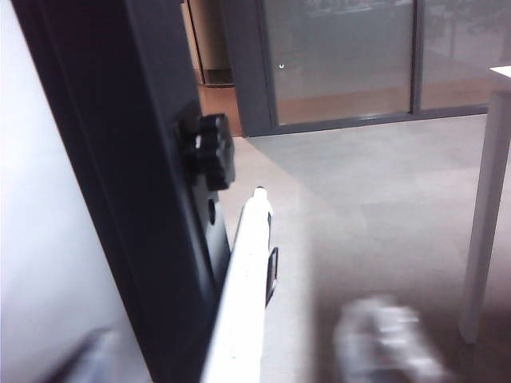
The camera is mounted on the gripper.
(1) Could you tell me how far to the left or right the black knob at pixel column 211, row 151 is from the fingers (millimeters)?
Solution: Left: 5 mm
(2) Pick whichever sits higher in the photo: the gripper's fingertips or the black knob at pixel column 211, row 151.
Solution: The black knob at pixel column 211, row 151
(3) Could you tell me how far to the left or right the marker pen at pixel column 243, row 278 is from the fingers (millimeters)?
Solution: Right: 3 mm
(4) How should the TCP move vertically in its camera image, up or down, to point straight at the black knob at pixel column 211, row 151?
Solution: Up
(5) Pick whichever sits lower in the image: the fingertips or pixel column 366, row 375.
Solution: Pixel column 366, row 375
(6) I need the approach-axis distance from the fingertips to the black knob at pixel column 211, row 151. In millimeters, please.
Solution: 30 mm
